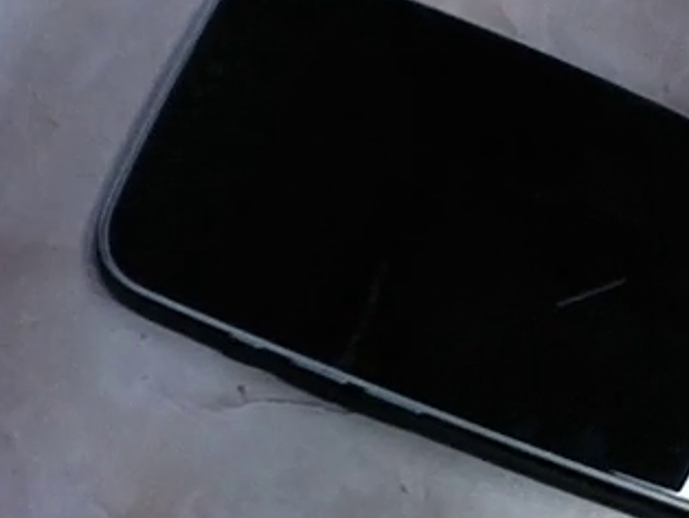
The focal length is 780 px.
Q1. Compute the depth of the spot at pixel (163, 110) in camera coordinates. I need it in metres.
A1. About 0.145 metres from the camera.

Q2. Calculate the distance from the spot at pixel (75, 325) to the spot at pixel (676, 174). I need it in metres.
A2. Approximately 0.124 metres.

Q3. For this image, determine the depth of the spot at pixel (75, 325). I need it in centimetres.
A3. About 15.2 centimetres.

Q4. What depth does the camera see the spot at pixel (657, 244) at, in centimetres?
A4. I'd say 14.3 centimetres.

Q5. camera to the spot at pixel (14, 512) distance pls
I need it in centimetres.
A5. It's about 14.3 centimetres away.

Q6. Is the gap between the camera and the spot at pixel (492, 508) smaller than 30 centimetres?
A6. yes

